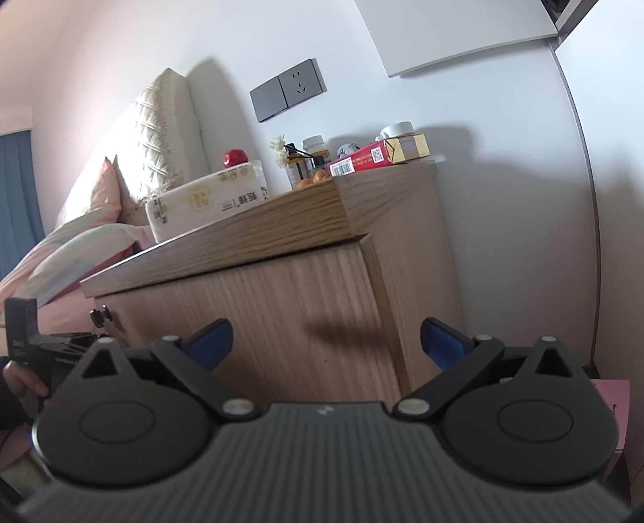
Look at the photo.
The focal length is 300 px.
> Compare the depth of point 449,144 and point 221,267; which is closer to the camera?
point 221,267
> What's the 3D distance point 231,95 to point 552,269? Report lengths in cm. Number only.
82.5
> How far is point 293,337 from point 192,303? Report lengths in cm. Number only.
8.3
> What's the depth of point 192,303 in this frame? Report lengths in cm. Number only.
19.2
